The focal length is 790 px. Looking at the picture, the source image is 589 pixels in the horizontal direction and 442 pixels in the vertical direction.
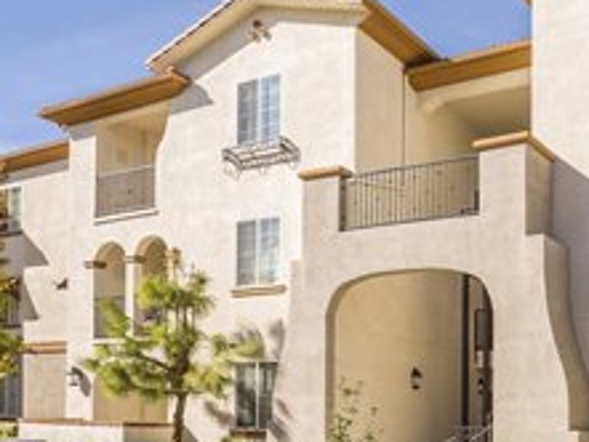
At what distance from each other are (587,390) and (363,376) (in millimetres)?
4701

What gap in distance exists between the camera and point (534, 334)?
12.6 m

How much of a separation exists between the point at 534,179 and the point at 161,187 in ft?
34.9

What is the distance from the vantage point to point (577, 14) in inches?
580

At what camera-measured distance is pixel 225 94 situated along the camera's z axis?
20.1 metres

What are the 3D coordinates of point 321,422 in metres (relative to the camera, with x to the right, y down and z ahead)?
(0.53, 3.78, 14.67)

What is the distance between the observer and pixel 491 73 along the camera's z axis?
56.5 ft

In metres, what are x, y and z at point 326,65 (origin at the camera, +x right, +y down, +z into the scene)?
(0.79, -3.45, 17.89)

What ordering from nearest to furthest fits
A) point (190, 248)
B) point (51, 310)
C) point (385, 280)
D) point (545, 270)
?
point (545, 270)
point (385, 280)
point (190, 248)
point (51, 310)

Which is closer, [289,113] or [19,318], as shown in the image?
[289,113]

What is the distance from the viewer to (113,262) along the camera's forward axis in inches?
895

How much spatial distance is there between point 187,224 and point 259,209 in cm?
234

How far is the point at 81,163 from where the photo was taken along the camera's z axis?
23.3 metres

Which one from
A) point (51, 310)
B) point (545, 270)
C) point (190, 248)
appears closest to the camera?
point (545, 270)

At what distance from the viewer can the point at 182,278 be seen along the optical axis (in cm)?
1974

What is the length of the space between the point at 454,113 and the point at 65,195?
12350 millimetres

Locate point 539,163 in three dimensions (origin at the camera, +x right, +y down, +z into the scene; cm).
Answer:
(443, -104, 1380)

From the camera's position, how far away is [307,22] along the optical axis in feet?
60.5

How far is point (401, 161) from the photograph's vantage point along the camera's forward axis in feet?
59.0

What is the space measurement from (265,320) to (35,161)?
11204 mm

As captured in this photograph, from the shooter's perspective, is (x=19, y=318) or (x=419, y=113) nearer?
(x=419, y=113)

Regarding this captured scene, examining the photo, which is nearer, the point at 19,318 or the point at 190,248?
the point at 190,248

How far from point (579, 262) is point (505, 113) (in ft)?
20.9
